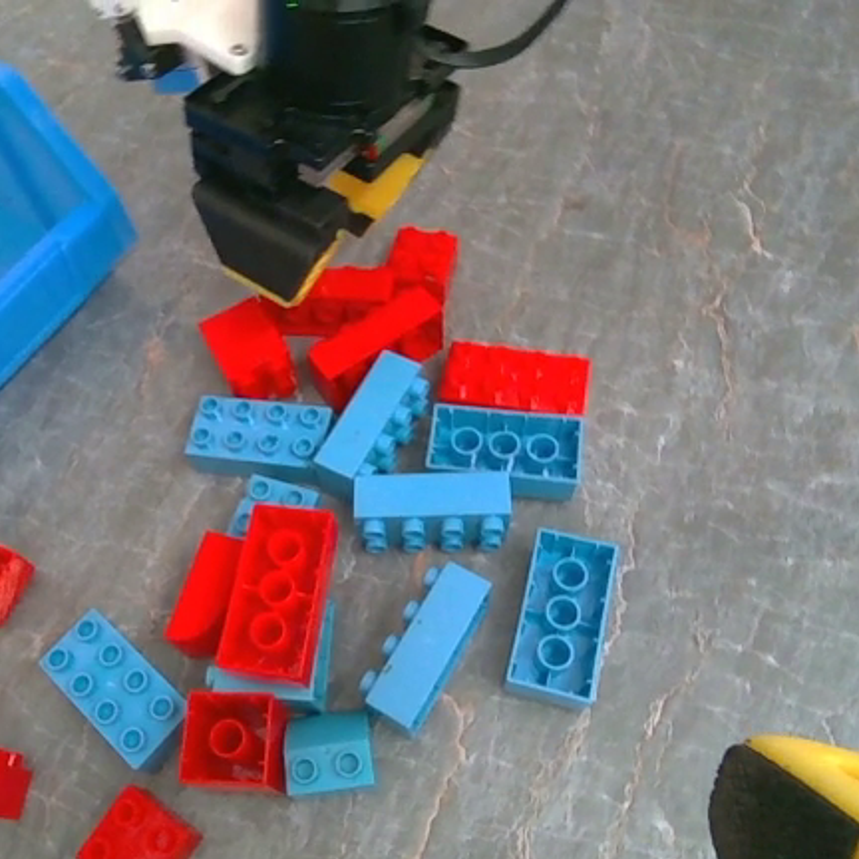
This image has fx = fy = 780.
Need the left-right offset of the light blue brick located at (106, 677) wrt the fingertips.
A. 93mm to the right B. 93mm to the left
B.
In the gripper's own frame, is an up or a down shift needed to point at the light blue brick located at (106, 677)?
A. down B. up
A.
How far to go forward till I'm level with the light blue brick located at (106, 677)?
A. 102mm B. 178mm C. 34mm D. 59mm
B.
